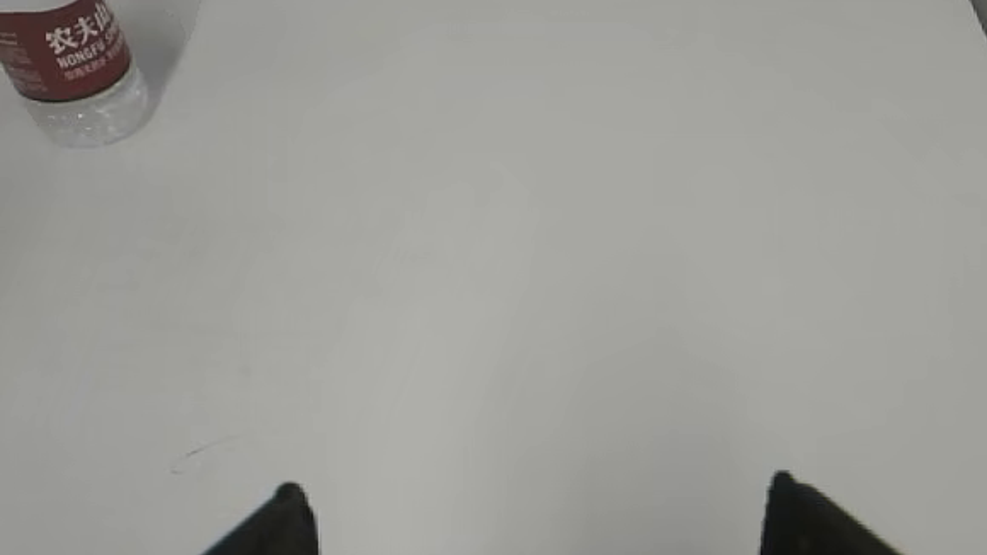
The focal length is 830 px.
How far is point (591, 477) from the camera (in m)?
0.36
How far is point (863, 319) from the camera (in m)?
0.41
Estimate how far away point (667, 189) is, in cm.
45.8
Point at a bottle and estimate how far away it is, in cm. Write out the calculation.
Position in the image: (65, 57)
Edge pixels: (15, 85), (122, 35)
Span in pixels = √((122 - 15)² + (85 - 35)²) = 118 px
Actual span ≈ 6.1 cm
Depth = focal length · actual span / span in pixels = 830 · 6.1 / 118 = 42.9 cm
